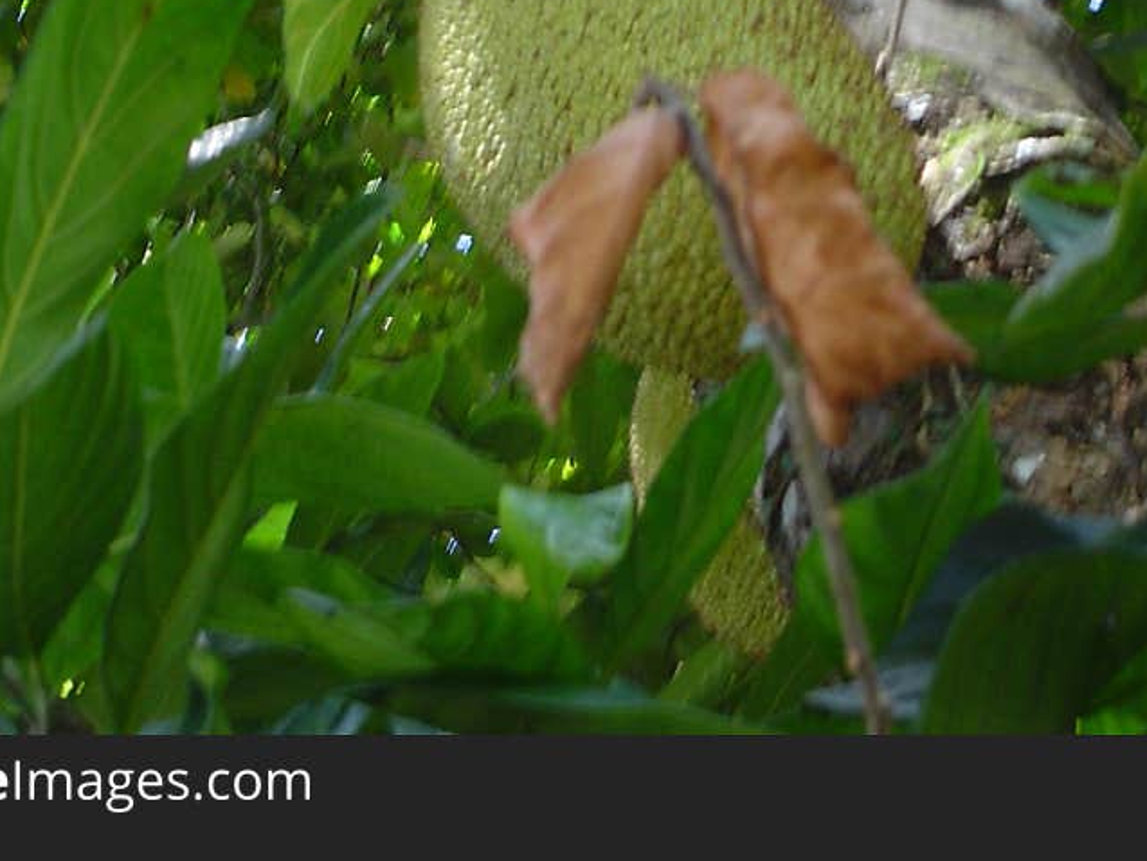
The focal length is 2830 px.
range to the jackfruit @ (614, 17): 65.9 in
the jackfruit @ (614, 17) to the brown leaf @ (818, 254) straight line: 32.2 in
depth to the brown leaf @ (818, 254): 34.1 in
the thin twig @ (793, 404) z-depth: 32.5 in
